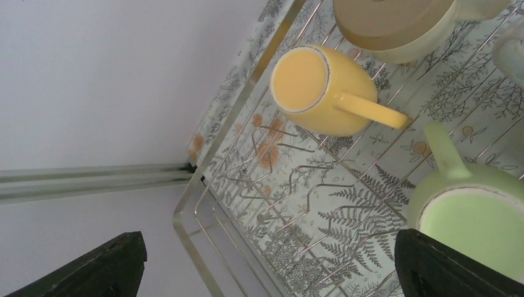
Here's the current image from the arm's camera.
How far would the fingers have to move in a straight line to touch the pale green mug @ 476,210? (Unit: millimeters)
128 mm.
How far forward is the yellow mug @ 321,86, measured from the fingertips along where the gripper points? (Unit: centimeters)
13.4 cm.
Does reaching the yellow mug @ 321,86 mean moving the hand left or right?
Right.
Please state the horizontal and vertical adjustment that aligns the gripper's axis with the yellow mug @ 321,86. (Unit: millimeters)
Right by 41 mm; up by 27 mm.
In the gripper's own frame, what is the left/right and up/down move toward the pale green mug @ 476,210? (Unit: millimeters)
Right by 116 mm; down by 23 mm.
